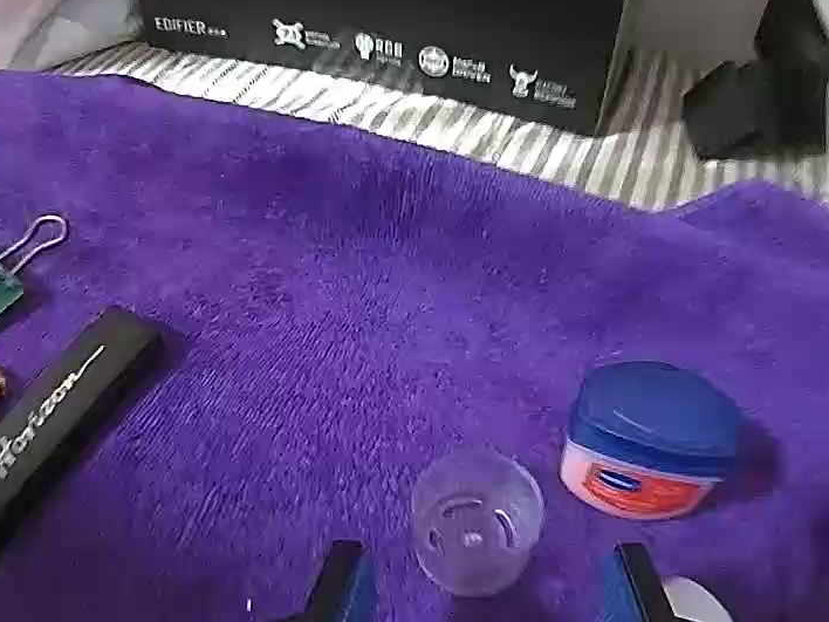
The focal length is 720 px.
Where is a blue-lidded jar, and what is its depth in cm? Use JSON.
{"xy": [651, 441], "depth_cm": 14.2}
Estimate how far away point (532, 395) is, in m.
0.182
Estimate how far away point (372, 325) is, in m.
0.191
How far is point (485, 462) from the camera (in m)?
0.171
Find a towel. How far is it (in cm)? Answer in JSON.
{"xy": [365, 303], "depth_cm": 19.5}
